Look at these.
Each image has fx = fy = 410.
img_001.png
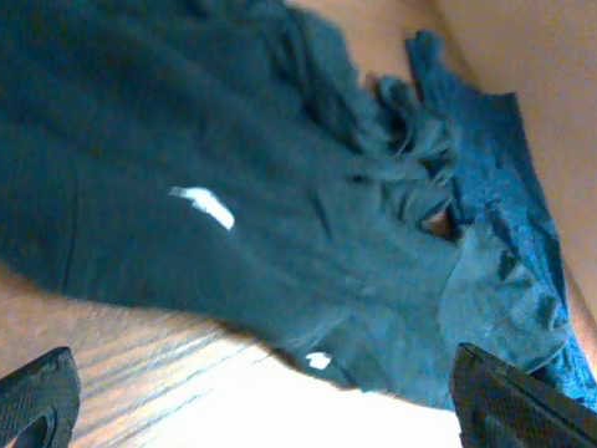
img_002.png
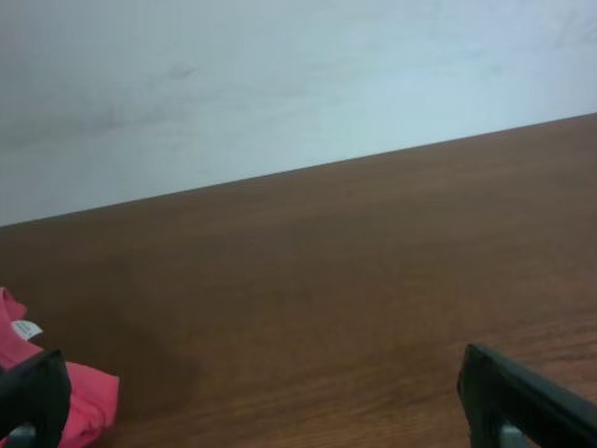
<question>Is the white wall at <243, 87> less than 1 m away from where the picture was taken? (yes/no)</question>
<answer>yes</answer>
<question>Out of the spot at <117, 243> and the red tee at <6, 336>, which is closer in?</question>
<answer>the red tee at <6, 336></answer>
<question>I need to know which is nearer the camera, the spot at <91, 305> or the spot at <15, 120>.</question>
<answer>the spot at <91, 305></answer>
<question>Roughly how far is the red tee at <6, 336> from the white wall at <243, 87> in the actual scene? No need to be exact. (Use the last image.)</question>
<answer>roughly 0.42 m</answer>
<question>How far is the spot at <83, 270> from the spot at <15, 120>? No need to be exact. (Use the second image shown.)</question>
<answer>roughly 0.25 m</answer>
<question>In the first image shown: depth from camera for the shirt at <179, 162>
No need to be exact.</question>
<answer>roughly 0.21 m</answer>
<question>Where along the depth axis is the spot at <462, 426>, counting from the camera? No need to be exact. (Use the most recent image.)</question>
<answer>roughly 0.26 m</answer>
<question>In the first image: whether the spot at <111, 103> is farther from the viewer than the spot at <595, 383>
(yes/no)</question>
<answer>no</answer>
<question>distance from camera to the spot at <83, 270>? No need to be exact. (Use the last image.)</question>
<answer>roughly 0.45 m</answer>
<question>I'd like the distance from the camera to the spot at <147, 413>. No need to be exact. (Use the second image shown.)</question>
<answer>roughly 0.28 m</answer>
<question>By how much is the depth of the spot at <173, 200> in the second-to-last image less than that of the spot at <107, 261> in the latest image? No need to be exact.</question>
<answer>0.27 m</answer>
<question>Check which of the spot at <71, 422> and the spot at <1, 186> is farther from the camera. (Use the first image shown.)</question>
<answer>the spot at <1, 186></answer>
